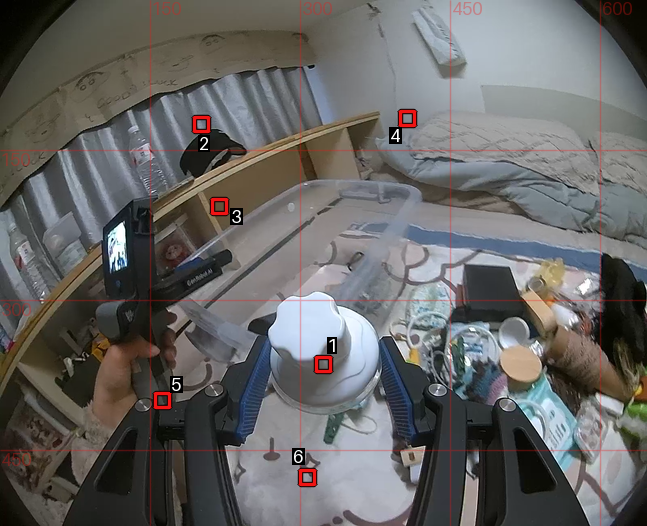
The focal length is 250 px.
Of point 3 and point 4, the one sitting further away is point 4.
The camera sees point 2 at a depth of 75.9 centimetres.
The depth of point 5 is 18.4 centimetres.
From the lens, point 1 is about 8.9 centimetres away.
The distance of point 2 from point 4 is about 95.2 centimetres.
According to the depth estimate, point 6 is 23.3 centimetres from the camera.
